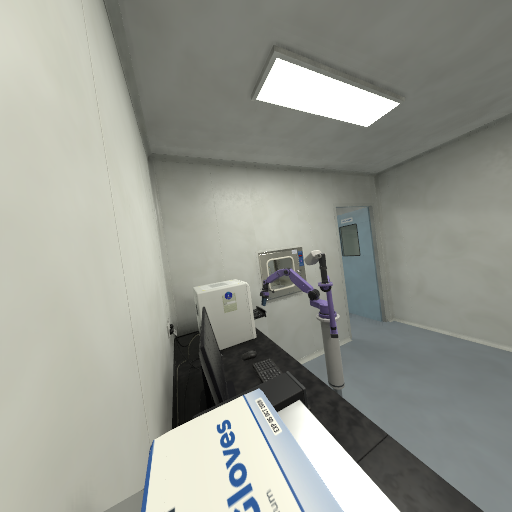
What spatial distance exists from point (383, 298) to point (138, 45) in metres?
4.007

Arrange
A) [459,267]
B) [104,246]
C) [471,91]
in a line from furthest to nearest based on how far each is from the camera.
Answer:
[459,267]
[471,91]
[104,246]

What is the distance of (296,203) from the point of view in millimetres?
2447

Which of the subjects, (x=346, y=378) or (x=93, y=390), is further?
(x=346, y=378)

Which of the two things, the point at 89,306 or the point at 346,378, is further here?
the point at 346,378

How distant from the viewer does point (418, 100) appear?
1.496 meters

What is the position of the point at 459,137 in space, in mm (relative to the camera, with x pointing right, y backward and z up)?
(2508, -2212, 1461)

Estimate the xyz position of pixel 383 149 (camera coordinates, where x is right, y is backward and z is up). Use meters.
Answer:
(1.617, -2.276, 1.351)

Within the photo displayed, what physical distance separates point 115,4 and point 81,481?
1408 millimetres

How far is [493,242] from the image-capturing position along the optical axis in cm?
209.8

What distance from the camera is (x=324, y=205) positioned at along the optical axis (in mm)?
2654

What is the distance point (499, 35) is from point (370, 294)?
306.6 cm

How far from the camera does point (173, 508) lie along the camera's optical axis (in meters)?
0.124

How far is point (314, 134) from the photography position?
5.799ft

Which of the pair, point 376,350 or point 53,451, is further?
point 376,350

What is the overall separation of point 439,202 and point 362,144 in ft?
4.773

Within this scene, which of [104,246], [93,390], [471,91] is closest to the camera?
[93,390]

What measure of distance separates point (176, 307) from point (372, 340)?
2762 millimetres

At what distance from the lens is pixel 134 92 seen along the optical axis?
1.091 meters

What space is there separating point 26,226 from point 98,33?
770mm

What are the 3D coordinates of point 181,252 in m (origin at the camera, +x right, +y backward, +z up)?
(-0.761, -1.834, 0.036)

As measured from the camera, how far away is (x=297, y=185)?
246.4 cm

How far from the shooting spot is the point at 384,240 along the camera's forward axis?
3167 millimetres
